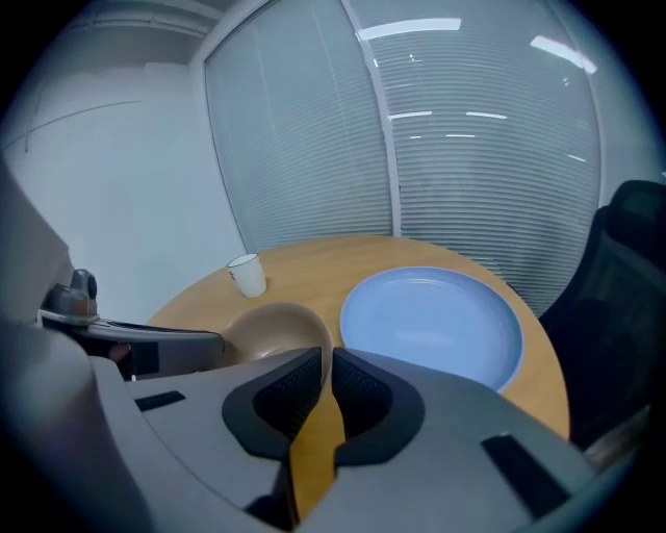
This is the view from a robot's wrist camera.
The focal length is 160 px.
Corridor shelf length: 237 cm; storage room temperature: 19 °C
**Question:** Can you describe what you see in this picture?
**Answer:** Your gripper's dark-tipped jaws are in front of a round table with a beige bowl, a large light blue plate and a white cup, with a glass partition with blinds behind it and a dark chair to the right.

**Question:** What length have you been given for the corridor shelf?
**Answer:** The corridor shelf is 237 cm long.

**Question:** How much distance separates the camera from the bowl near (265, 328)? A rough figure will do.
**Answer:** 0.15 metres.

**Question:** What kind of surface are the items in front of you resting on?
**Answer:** A round, light wooden table

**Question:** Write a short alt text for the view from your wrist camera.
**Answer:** A robot gripper reaches over a round wooden table holding a bowl, a blue plate and a white cup.

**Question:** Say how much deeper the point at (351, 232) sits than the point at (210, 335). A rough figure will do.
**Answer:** 0.62 metres.

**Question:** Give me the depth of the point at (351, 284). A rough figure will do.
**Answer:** 0.33 metres.

